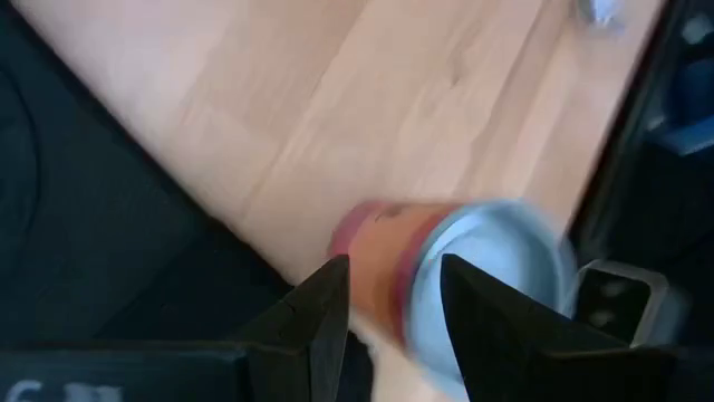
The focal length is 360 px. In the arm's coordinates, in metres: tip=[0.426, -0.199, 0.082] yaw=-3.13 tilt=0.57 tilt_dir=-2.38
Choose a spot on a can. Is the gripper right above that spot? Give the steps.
Can: at (379, 259)
Spot straight below the gripper: (314, 247)
Offset right in the picture ≈ 0.007 m
Offset up in the picture ≈ 0.000 m
Picture right, in the arm's axes = (cos(yaw), sin(yaw)) = (cos(-3.13), sin(-3.13)) = (-1.000, -0.012)
Picture up, in the arm's axes = (-sin(yaw), cos(yaw)) = (0.012, -1.000)
Move = offset right · picture right + offset up · picture up = 0.007 · (-1.000, -0.012) + 0.000 · (0.012, -1.000) = (-0.007, 0.000) m
Target = tip + move = (0.426, -0.199) + (-0.007, 0.000) = (0.419, -0.199) m
Length of the move = √((-0.007)² + 0.000²) = 0.007 m
Lined up (within 0.02 m)? 0.007 < 0.02, so yes
